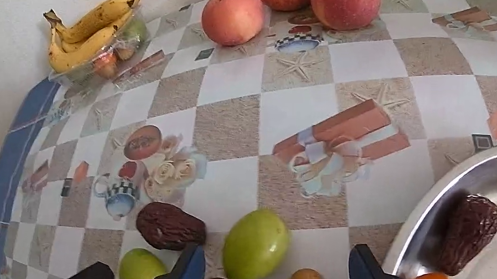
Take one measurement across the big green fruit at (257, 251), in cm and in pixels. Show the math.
Physical span ≈ 3.6 cm
Edge pixels: (232, 226), (274, 268)
Apparent span = √((274 - 232)² + (268 - 226)²) = 59 px
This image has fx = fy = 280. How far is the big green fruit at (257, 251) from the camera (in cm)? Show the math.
Depth = focal length · physical span / apparent span = 280 · 3.6 / 59 = 17.1 cm
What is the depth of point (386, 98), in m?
0.206
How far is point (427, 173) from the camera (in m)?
0.178
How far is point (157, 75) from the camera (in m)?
0.312
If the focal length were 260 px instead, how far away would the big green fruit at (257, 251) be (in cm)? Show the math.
Depth = focal length · physical span / apparent span = 260 · 3.6 / 59 = 15.9 cm
